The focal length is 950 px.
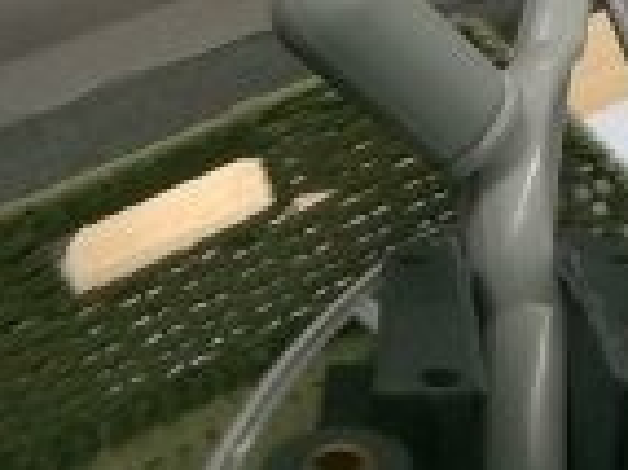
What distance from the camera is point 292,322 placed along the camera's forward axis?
400 mm

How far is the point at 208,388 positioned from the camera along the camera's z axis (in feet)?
1.298

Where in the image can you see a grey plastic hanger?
(502, 138)

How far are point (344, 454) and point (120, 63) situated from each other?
68.18 inches

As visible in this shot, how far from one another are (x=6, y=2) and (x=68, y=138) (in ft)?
1.657

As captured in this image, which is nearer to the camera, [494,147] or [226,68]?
[494,147]

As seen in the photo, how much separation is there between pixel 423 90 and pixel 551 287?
26mm

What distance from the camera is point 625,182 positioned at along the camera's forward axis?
0.281m

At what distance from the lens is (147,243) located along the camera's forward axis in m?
0.464

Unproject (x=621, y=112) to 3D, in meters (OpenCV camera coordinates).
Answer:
(0.156, -0.063, 0.469)

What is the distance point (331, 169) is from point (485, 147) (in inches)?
10.08

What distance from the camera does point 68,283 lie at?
0.348 meters

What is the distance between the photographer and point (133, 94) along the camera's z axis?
167.0 cm

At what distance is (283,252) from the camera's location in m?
0.378

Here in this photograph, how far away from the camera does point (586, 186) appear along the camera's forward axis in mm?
303

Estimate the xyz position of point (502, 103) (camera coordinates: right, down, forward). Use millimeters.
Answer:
(22, -15, 106)

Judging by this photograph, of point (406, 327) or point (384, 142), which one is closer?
point (406, 327)

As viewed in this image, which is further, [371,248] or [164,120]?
[164,120]
